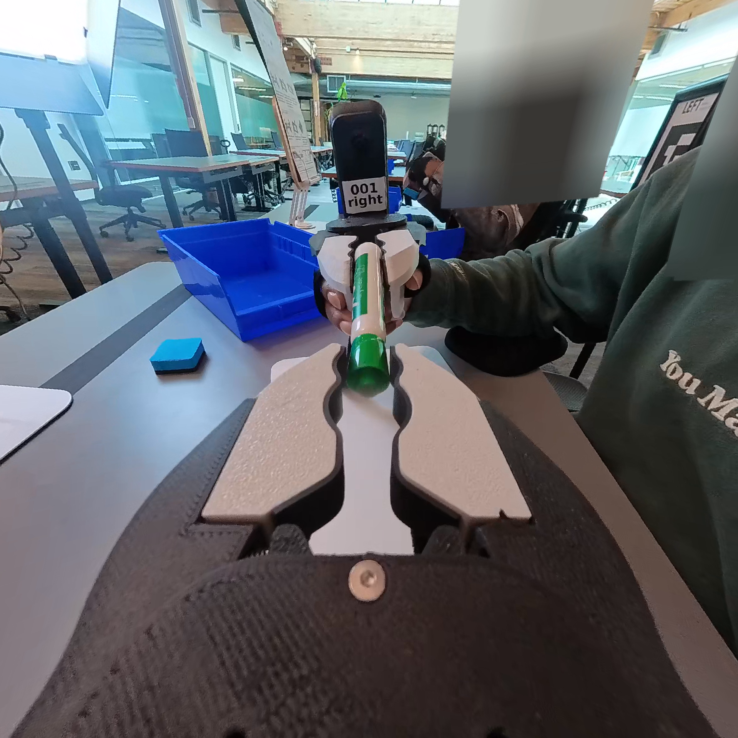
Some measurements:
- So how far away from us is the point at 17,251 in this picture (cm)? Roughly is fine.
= 279
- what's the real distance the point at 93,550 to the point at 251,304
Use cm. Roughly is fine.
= 41
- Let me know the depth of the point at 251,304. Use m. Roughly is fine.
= 0.55
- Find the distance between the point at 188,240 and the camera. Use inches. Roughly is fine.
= 22
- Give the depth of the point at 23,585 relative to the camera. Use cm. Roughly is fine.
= 20
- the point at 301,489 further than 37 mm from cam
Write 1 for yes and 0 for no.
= 1
